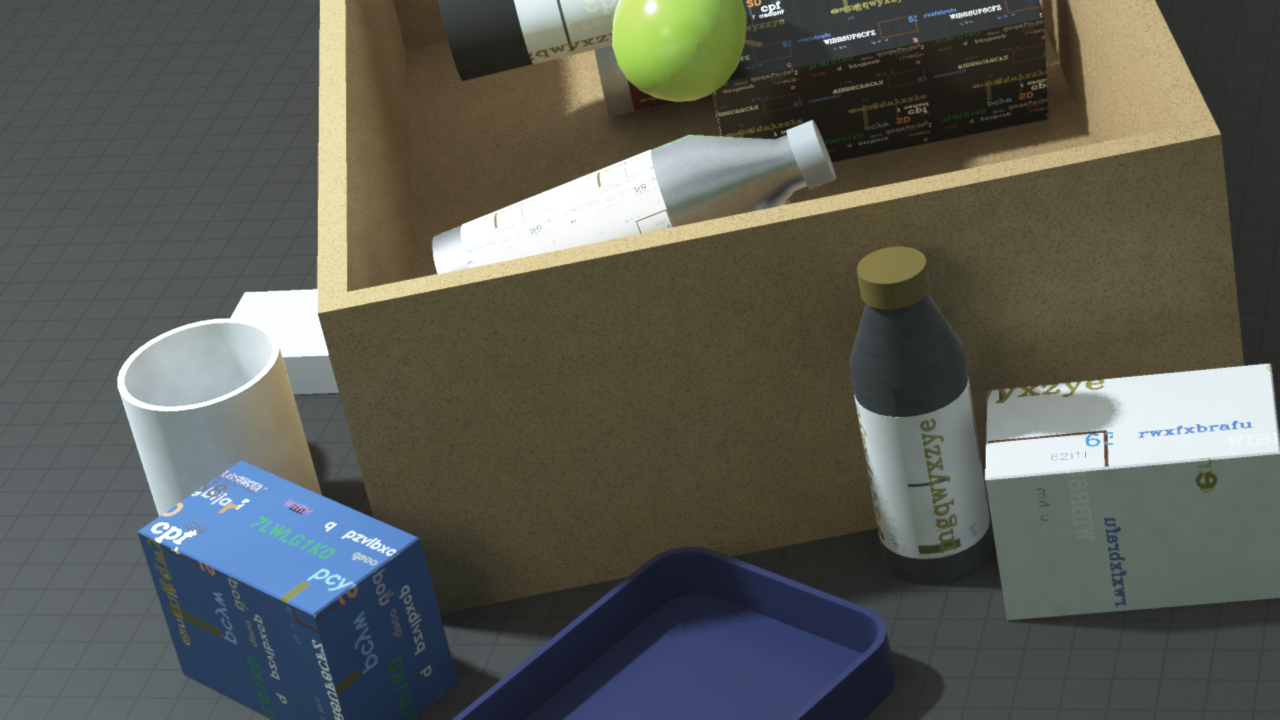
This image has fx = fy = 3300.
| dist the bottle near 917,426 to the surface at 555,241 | 0.21 metres |
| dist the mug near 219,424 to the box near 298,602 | 0.15 metres |
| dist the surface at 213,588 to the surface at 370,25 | 0.46 metres |
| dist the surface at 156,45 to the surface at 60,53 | 0.07 metres |
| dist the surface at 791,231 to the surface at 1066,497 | 0.17 metres |
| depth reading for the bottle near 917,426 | 1.43 metres |
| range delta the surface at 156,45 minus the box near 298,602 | 0.69 metres |
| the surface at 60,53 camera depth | 2.12 metres |
